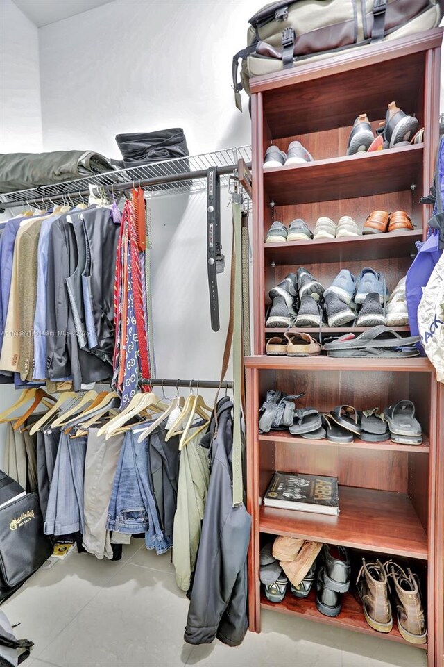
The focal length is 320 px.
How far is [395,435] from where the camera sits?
104 cm

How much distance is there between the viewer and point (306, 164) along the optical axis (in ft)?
3.66

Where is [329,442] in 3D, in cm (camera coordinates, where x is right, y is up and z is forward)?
(36, -37, 107)

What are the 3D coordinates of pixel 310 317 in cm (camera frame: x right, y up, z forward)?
(32, 6, 114)

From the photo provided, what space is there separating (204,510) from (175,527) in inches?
4.7

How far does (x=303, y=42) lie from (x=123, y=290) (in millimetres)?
1093

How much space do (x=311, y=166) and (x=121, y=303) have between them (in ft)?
2.94

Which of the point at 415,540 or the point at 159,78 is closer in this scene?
the point at 415,540

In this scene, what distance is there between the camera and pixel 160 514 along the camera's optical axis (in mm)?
1244

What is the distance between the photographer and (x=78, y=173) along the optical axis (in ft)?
4.91

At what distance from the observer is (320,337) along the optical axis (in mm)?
1228

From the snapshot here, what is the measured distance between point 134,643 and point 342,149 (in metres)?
2.04

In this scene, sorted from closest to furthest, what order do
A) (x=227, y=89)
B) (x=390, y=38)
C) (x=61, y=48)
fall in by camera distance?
(x=390, y=38)
(x=227, y=89)
(x=61, y=48)

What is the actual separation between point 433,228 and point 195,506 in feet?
3.99

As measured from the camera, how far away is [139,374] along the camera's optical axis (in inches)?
56.0

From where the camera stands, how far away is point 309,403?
4.75ft

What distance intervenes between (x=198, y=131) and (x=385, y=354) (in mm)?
1486

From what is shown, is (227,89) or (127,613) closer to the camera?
(127,613)

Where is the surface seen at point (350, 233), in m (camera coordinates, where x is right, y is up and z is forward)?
(0.46, 0.36, 1.15)

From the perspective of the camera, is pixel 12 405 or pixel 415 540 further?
pixel 12 405

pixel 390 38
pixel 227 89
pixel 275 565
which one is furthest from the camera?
pixel 227 89

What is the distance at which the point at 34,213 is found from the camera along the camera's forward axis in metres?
1.69

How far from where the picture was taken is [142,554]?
5.05ft
